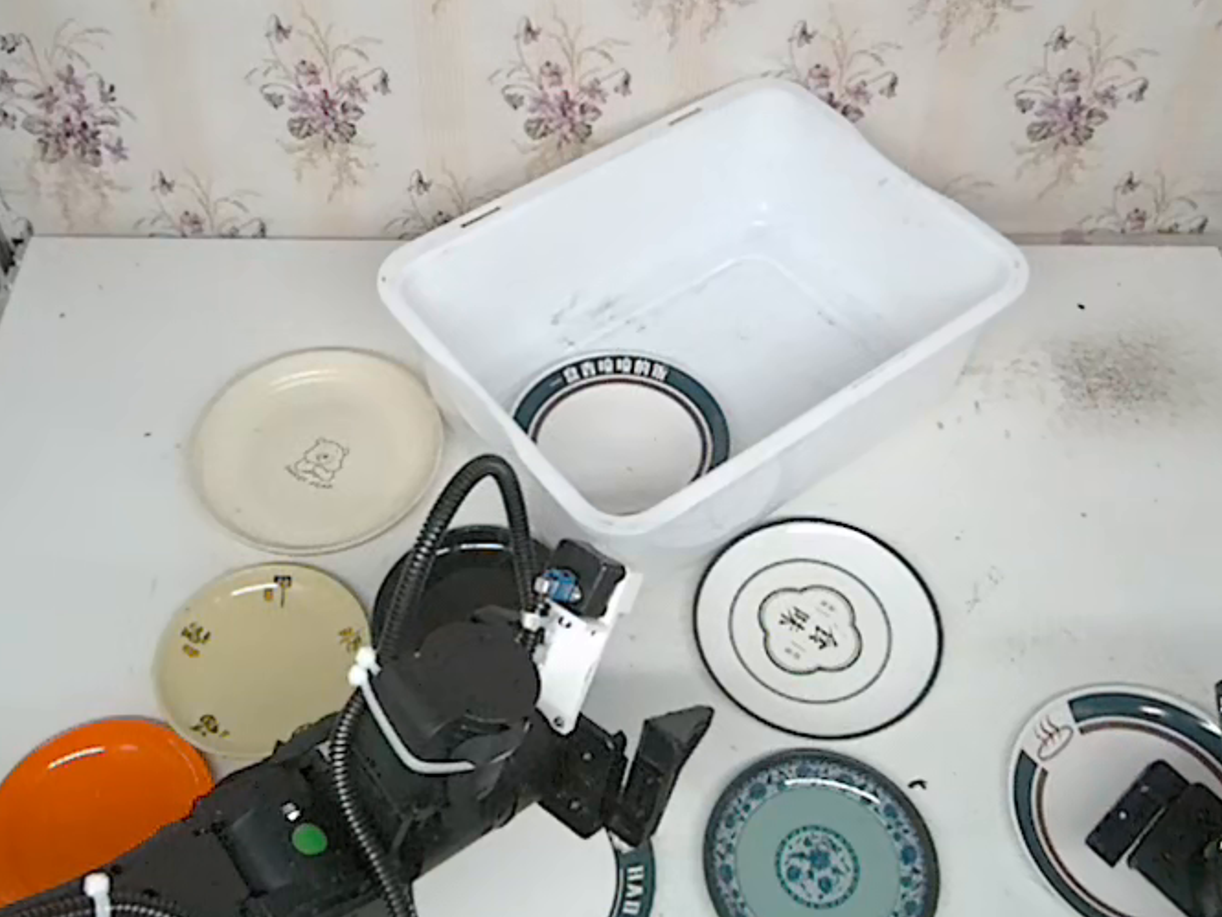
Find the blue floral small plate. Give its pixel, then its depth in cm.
(820, 870), 86.4 cm
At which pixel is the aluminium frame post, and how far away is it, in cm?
(0, 232), 124.1 cm
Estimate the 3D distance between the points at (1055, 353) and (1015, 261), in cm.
17.8
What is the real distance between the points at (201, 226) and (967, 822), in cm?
84.4
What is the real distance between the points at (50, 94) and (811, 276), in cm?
69.0
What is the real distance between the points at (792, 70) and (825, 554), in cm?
43.8
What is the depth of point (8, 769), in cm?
89.8
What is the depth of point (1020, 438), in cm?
111.7
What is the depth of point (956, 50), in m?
1.163
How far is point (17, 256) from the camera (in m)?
1.242
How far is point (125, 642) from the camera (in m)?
0.966
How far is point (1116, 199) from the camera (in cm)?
127.7
